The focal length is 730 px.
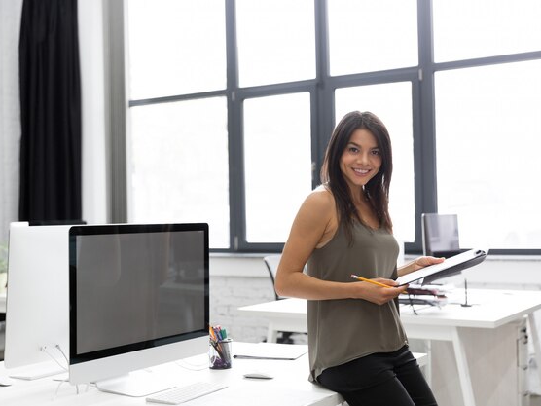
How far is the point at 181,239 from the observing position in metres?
2.16

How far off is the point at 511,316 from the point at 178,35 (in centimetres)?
365

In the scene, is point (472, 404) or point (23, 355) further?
point (472, 404)

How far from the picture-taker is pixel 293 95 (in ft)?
17.4

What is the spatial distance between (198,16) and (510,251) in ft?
9.57

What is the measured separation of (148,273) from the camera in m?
2.05

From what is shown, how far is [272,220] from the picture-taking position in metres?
5.40

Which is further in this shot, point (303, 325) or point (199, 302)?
point (303, 325)

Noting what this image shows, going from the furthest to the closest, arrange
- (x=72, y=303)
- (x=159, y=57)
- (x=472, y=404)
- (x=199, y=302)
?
1. (x=159, y=57)
2. (x=472, y=404)
3. (x=199, y=302)
4. (x=72, y=303)

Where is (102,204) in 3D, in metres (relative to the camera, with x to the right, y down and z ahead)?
(-1.35, 0.02, 5.87)

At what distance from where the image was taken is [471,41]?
4.70 meters

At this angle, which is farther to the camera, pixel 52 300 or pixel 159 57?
pixel 159 57

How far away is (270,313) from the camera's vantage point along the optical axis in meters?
3.37

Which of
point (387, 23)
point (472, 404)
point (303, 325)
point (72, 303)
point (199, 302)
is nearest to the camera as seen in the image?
point (72, 303)

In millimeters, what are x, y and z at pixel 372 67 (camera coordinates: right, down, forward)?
(695, -924, 5020)

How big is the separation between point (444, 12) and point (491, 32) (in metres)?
0.35

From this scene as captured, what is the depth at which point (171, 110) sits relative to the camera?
19.0ft

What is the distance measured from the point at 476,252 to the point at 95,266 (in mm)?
1289

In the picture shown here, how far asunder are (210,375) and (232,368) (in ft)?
0.35

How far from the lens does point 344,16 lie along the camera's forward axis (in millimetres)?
5108

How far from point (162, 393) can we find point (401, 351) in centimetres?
65

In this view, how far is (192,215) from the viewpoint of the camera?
570cm

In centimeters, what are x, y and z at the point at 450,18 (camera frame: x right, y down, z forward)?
(116, -119, 476)
